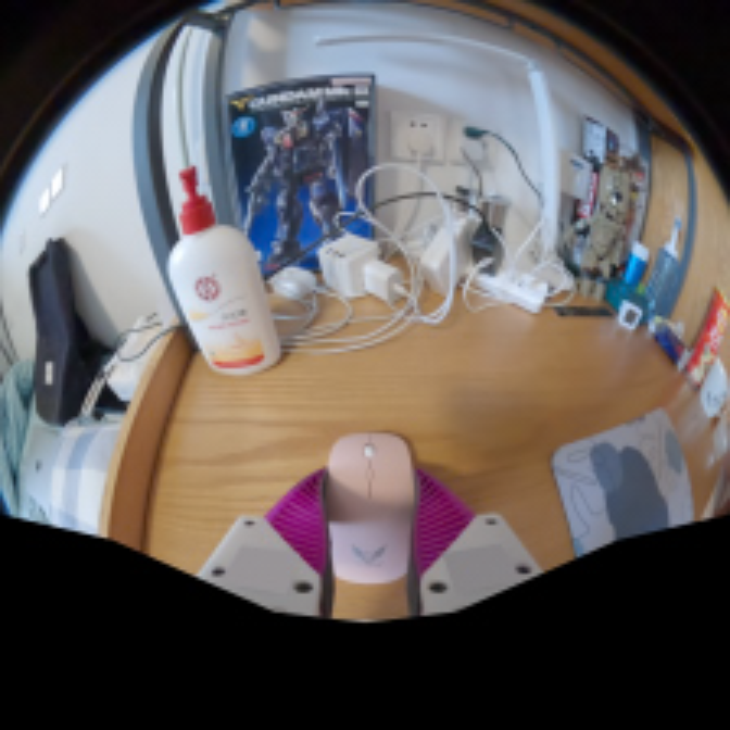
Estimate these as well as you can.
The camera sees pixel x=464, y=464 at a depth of 21 centimeters.
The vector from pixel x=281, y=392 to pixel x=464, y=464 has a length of 18 centimeters.
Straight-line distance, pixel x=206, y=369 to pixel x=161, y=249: 15 centimeters.
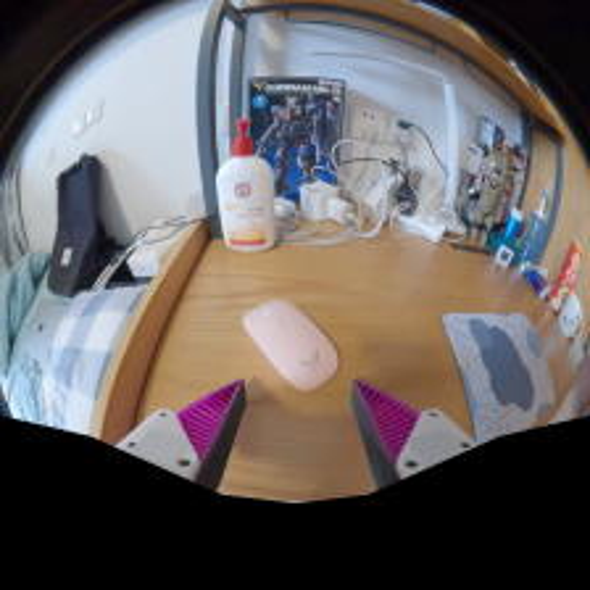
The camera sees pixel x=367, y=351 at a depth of 24 centimeters.
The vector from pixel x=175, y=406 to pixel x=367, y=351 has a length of 21 centimeters.
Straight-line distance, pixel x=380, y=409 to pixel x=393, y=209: 43 centimeters.
